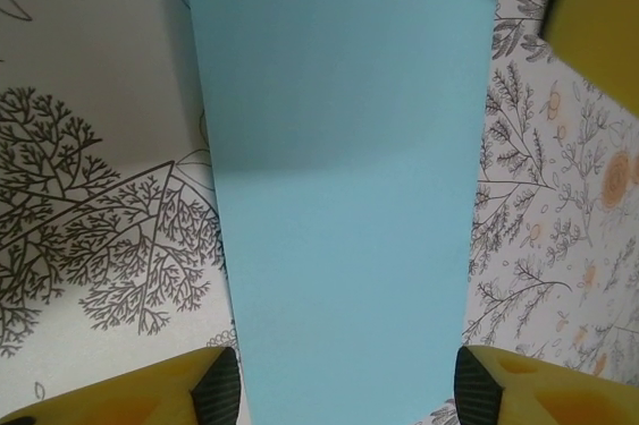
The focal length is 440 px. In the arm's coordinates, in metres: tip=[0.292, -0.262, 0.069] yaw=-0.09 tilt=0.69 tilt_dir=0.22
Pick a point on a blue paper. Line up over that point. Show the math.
Blue paper: pixel (343, 42)
Going straight down, the gripper lands at: (236, 284)
Gap right in the picture ≈ 0.041 m
Gap up in the picture ≈ 0.072 m
Picture right, in the arm's axes = (cos(yaw), sin(yaw)) = (cos(-0.09), sin(-0.09)) = (0.996, -0.090)
Picture up, in the arm's axes = (-sin(yaw), cos(yaw)) = (0.090, 0.996)
Move = gap right * picture right + gap up * picture up = 0.041 * (0.996, -0.090) + 0.072 * (0.090, 0.996) = (0.047, 0.068) m
New position = tip + move = (0.292, -0.262) + (0.047, 0.068) = (0.339, -0.194) m
Distance to move = sqrt(0.047^2 + 0.068^2) = 0.083 m
Already lined up (within 0.02 m)? 0.083 >= 0.02, so no
